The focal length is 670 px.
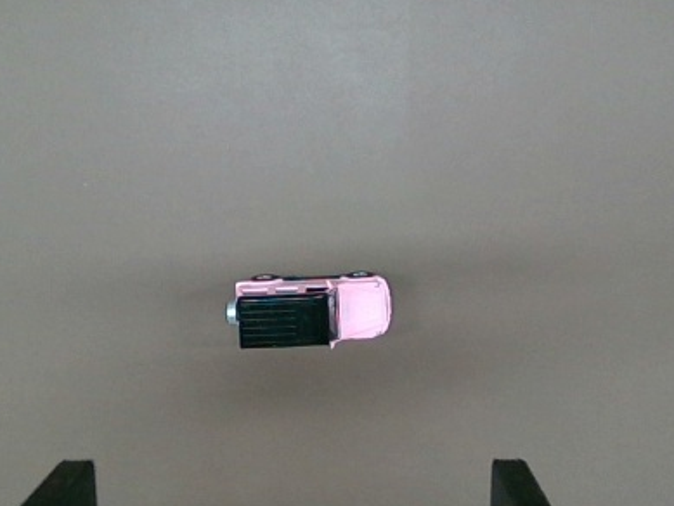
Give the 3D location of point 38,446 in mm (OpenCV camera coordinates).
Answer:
(-261, 169, 594)

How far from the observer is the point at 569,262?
1.876 ft

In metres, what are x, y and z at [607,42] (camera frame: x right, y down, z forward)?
(0.222, -0.173, 0.539)

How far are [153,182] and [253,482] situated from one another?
0.908ft

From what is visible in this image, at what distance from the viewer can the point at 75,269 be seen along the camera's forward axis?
56.7cm

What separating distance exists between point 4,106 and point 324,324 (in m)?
0.317

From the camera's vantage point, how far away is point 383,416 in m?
0.594

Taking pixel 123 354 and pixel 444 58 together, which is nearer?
pixel 444 58

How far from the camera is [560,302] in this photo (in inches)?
22.75

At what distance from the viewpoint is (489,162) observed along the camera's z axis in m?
0.556

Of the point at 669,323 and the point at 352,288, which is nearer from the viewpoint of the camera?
the point at 352,288

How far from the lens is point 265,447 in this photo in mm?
598

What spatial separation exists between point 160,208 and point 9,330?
168mm

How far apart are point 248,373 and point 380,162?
0.701 ft

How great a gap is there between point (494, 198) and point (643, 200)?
12.7cm

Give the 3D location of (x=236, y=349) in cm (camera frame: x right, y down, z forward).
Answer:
(-8.6, 8.2, 58.2)

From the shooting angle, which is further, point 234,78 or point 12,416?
point 12,416

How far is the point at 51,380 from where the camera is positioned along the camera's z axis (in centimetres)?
58.4

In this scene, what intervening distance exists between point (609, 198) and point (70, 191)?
45.1cm

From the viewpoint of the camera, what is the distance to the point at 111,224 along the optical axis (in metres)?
0.561

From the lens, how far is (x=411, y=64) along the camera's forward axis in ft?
1.774
